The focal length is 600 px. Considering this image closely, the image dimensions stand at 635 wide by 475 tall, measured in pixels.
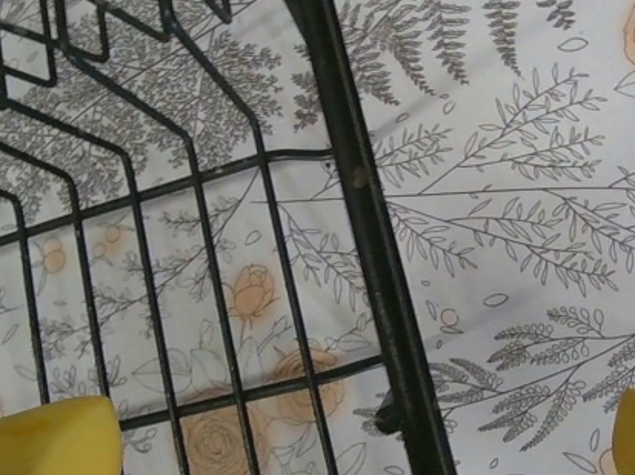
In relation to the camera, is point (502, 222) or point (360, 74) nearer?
point (502, 222)

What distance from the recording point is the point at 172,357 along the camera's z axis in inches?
9.43

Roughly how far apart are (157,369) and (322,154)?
105mm

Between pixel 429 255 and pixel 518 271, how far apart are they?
0.030 meters

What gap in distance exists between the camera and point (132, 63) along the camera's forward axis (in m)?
0.254

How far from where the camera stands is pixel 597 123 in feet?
0.623

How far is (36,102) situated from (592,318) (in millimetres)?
244

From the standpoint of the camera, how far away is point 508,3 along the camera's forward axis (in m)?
0.201

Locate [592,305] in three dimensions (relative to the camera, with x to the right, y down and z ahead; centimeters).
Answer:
(8.8, 2.2, 18.8)

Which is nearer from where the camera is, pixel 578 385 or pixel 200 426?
pixel 578 385

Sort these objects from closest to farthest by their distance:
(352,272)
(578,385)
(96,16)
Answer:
(578,385), (352,272), (96,16)

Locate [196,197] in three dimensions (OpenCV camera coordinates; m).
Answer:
(-0.048, -0.016, 0.240)

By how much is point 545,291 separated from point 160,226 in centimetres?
14.8

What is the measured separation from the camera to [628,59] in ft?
0.615

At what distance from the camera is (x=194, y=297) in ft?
0.780

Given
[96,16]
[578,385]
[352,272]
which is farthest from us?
[96,16]

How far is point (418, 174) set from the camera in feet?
0.689

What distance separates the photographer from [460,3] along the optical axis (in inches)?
8.16

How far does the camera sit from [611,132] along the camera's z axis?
0.618ft

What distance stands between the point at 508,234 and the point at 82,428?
15.0 cm

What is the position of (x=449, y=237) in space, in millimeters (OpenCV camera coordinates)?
(46, 0, 205)

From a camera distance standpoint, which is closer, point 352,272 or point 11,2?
point 352,272

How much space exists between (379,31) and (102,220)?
0.137m
